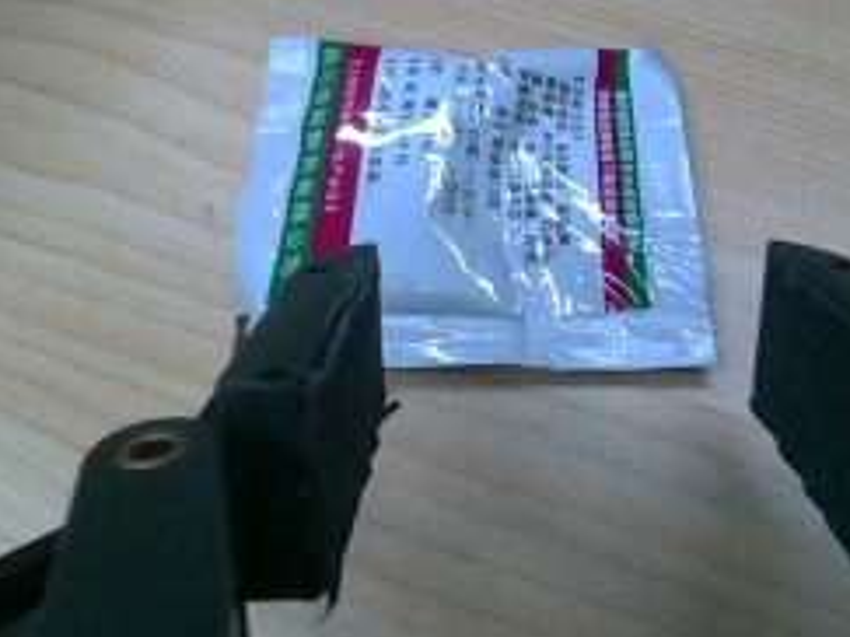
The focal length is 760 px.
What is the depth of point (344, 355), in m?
0.077
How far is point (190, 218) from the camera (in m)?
0.148
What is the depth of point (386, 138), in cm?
13.7
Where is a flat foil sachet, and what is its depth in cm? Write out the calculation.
Pixel: (473, 201)
Edges: (244, 197), (699, 215)
Span in the image = sqrt((699 - 244)^2 + (215 - 197)^2) = 455 px
Physical span ≈ 8.1 cm
Depth = focal length * physical span / span in the image = 760 * 8.1 / 455 = 13.5 cm
